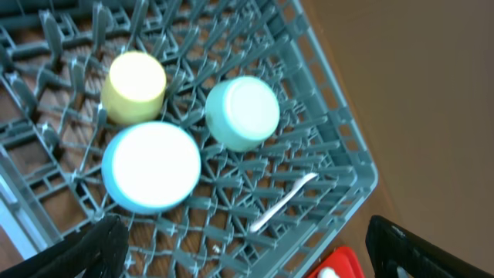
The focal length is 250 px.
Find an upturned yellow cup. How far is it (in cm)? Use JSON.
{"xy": [136, 87], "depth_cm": 27.7}
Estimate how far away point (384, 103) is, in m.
0.574
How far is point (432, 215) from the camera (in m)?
0.587
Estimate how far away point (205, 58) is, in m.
0.421
